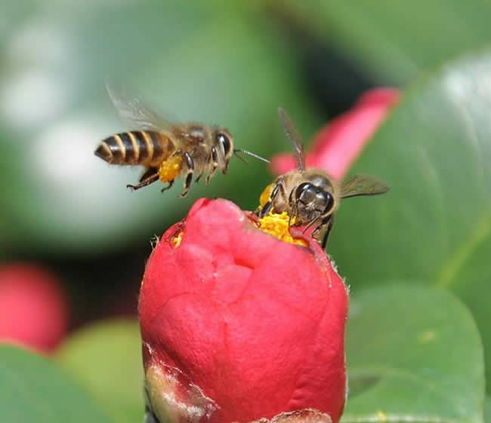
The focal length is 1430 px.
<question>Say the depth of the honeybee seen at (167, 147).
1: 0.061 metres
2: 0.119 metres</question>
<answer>2</answer>
